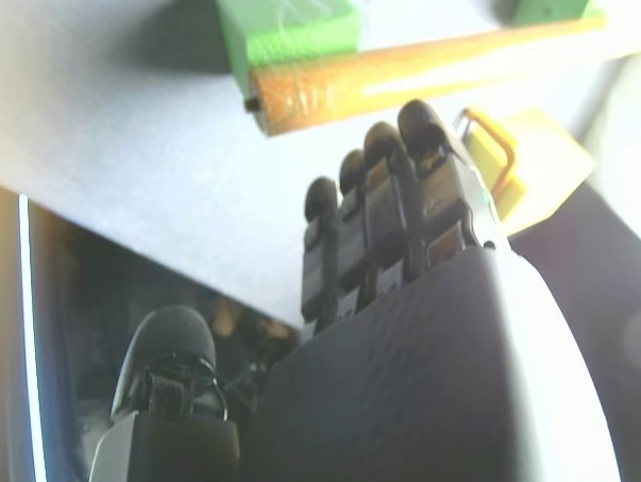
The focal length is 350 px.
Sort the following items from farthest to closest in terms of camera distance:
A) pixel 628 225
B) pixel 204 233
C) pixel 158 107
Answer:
pixel 628 225 → pixel 204 233 → pixel 158 107

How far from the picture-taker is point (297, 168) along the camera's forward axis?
0.344 metres

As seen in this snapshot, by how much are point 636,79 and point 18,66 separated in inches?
24.84

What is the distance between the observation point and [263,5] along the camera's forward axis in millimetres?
177

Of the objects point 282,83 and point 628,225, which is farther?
point 628,225

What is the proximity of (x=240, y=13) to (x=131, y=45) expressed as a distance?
77 mm

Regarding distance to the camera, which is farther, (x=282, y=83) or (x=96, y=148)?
(x=96, y=148)

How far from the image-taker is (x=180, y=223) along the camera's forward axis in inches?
13.57

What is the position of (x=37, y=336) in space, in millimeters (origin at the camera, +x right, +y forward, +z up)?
(-389, 497, -132)

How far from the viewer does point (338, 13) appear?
17.3 centimetres

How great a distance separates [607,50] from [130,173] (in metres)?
0.357

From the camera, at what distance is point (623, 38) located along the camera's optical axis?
236mm

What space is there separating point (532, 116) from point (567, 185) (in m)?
0.094

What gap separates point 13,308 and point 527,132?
69.6cm

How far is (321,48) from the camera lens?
0.180 metres

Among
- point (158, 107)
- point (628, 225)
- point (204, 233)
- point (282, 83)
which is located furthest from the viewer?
point (628, 225)

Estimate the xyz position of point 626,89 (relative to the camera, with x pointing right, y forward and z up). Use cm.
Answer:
(41.6, 45.0, 20.6)

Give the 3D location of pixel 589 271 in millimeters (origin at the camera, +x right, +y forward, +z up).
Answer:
(460, 566, -52)

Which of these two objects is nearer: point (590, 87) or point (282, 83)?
point (282, 83)

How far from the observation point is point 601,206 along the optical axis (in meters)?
0.570

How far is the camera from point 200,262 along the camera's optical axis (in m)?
0.409

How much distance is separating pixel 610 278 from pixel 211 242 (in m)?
0.620

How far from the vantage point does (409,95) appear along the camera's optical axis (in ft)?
0.624
